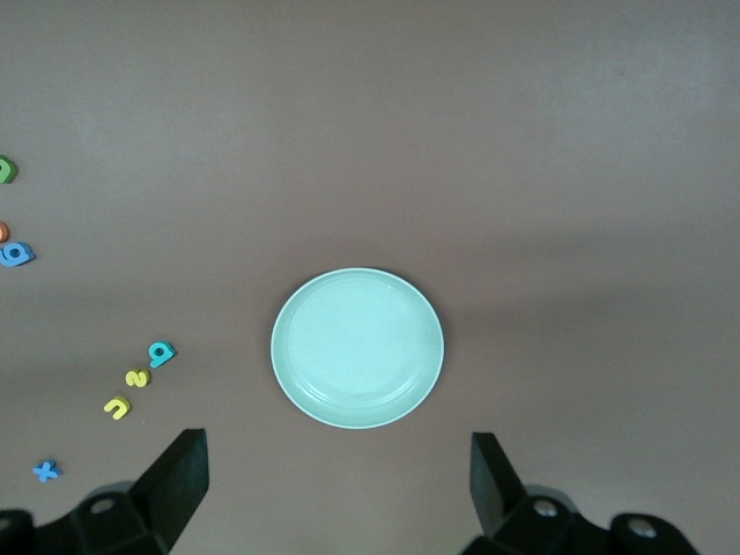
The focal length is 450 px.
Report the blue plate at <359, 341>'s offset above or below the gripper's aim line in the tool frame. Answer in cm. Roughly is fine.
6 cm down
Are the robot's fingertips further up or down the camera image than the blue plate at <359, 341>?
Down
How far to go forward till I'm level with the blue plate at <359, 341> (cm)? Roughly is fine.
Approx. 36 cm
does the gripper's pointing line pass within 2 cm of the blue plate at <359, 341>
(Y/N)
N
